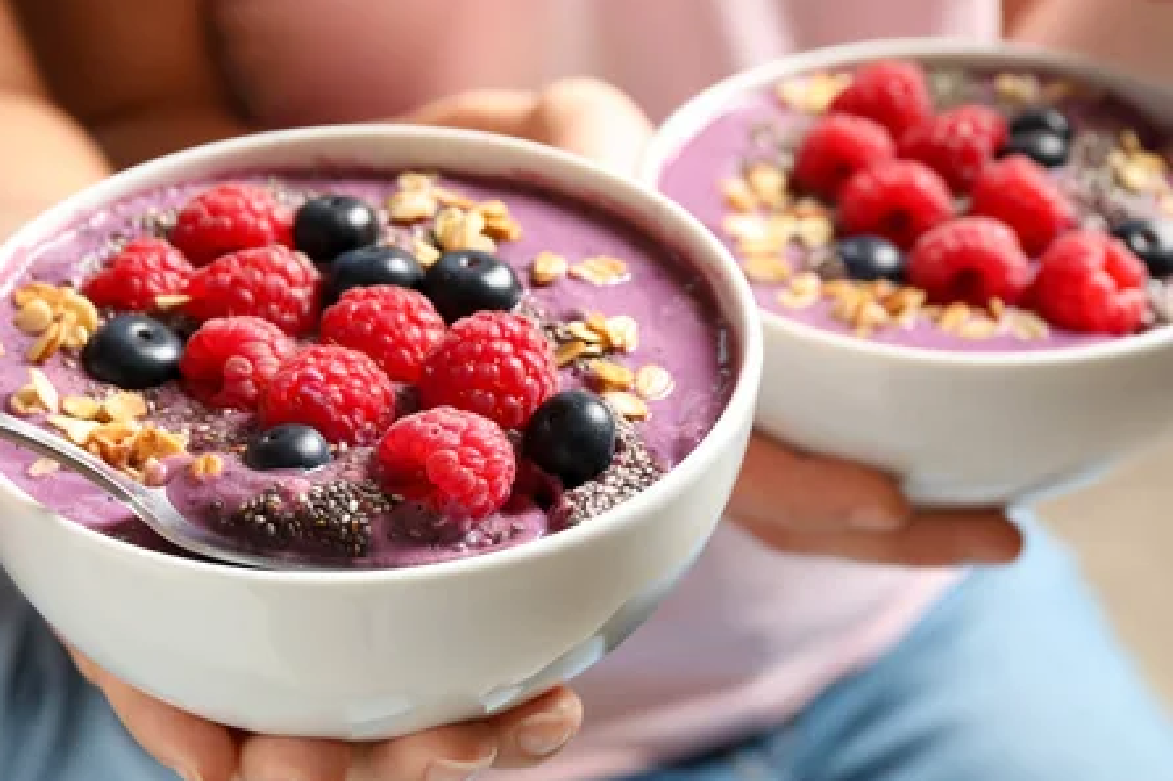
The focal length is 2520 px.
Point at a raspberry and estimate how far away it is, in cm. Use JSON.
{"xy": [448, 461], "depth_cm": 42.5}
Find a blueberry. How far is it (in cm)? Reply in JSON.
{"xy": [132, 353], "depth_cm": 46.9}
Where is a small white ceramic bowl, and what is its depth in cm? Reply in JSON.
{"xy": [406, 608], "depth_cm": 41.5}
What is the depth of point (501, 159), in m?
0.533
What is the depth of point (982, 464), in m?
0.534
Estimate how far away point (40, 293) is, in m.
0.492
